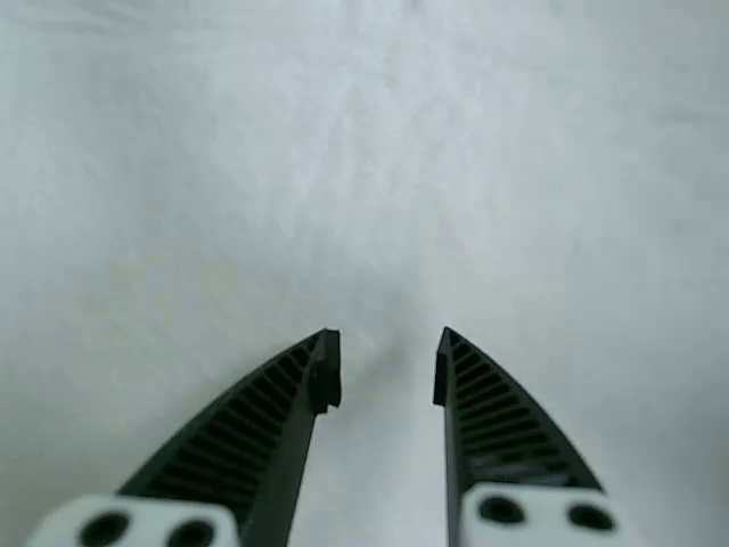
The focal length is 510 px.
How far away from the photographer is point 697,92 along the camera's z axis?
0.621 feet

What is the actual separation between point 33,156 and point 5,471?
0.105 meters

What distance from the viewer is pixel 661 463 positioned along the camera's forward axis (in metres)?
0.189

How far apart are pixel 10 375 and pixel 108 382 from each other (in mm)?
30

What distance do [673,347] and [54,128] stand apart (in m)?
0.232

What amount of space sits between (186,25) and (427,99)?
8.6 centimetres

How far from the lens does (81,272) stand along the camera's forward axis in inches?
6.69

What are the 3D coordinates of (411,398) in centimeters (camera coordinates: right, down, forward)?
(1.6, 4.5, 18.1)

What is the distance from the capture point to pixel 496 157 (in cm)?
19.0

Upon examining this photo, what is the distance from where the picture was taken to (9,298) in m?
0.171

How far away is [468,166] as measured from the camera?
0.189 metres

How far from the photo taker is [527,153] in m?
0.190

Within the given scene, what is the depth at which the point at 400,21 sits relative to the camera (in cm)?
17.7

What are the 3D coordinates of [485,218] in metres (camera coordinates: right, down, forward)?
(0.045, -0.020, 0.190)

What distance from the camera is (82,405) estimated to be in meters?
0.170

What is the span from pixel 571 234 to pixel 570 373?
0.051 metres

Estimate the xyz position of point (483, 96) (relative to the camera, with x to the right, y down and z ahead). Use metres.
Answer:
(0.043, -0.064, 0.189)

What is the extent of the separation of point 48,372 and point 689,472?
228 millimetres
